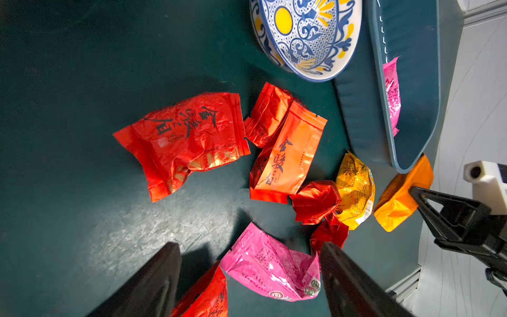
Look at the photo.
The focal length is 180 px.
Q1. Whats the length of the red tea bag at (191, 136)
(A) 18.3cm
(B) 8.3cm
(C) 40.2cm
(D) 88.1cm
A1. B

Q2. If I'm looking through this camera, how far away is the orange sachet at (282, 164)?
(A) 17.4cm
(B) 29.5cm
A2. A

Q3. Of the two, the pink sachet at (277, 271) and the red tea bag at (191, 136), which is closest to the camera?
(A) the pink sachet
(B) the red tea bag
A3. B

Q4. Depth estimate for the blue-and-yellow patterned bowl, please.
(A) 34.9cm
(B) 120.5cm
(C) 18.8cm
(D) 64.8cm
A4. C

